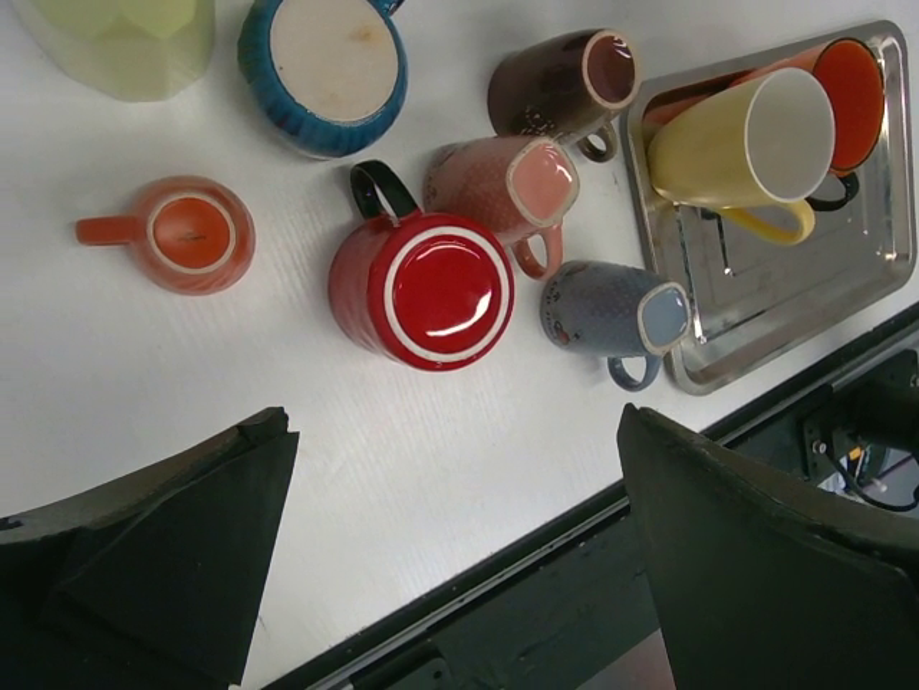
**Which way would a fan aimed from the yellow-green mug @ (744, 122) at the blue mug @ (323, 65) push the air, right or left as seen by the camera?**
Left

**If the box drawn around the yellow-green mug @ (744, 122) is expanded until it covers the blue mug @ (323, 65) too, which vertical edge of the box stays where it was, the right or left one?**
Right

